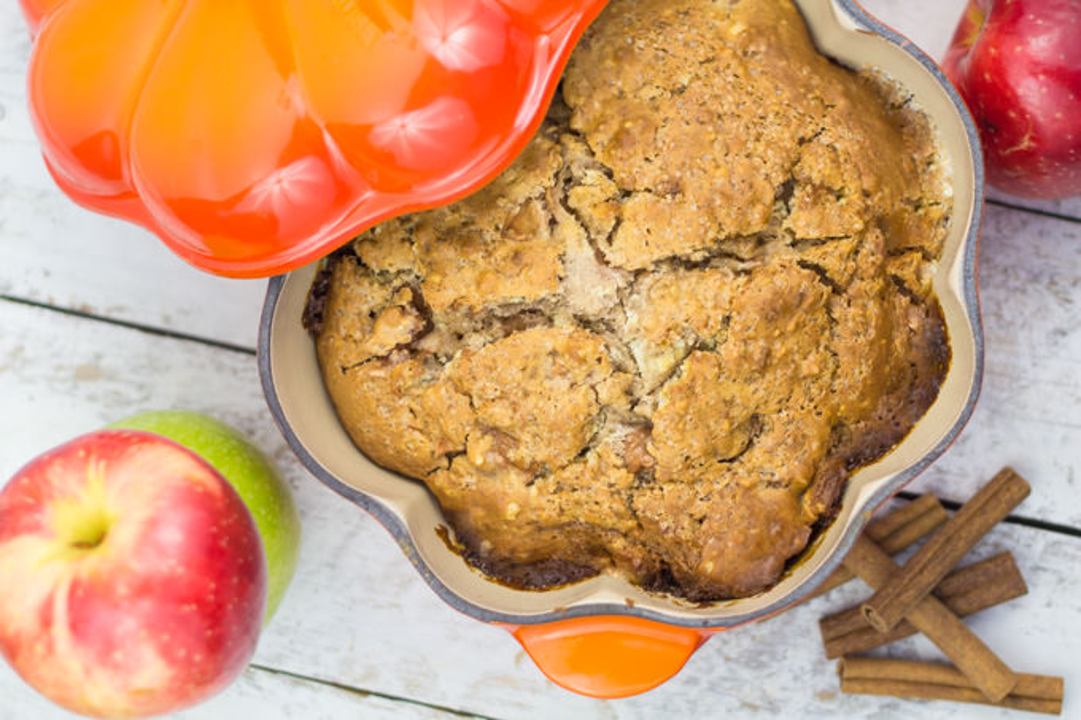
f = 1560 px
| length (the cinnamon stick at (945, 684)) | 0.083 metres. |
| width of the cinnamon stick at (945, 684) | 0.012 metres. |
| farther of the cinnamon stick at (945, 684) and the baking dish handle | The cinnamon stick. |
